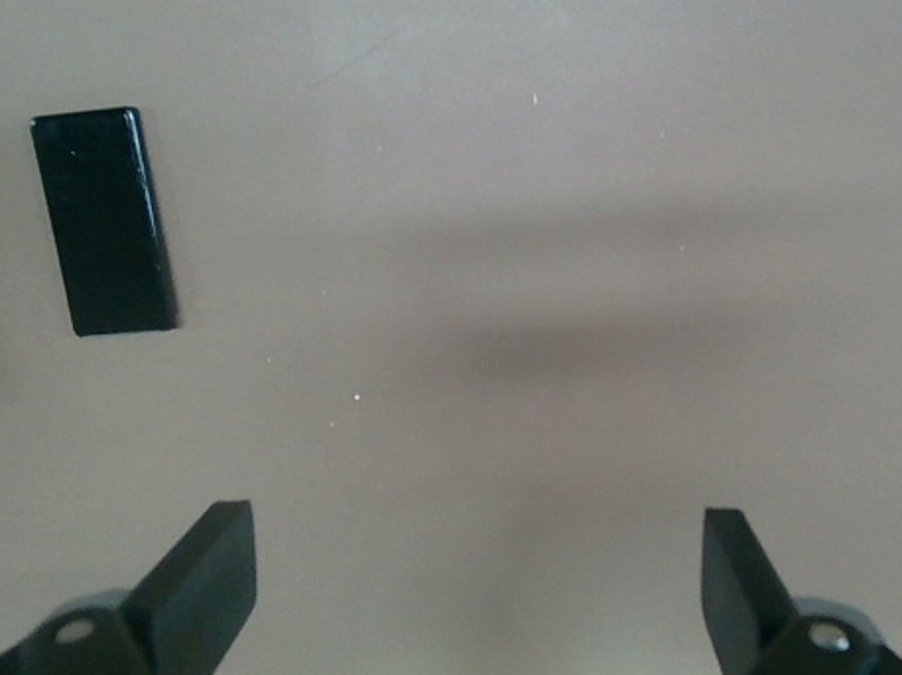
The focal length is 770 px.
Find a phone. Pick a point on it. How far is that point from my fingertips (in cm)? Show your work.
Where the fingertips would meet: at (486, 524), depth ≈ 16.4 cm
Phone: at (91, 154), depth ≈ 51.7 cm
Ahead = object depth − fingertip depth = 51.7 − 16.4 = 35.3 cm
Right of the fingertips ≈ -29.4 cm
Down from the fingertips ≈ -12.3 cm
Straight-line distance = √(ahead² + right² + down²) = √(35.3² + (-29.4)² + (-12.3)²) = 47.6 cm
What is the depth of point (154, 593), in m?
0.116
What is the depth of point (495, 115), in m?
0.519
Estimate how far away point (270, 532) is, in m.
0.581
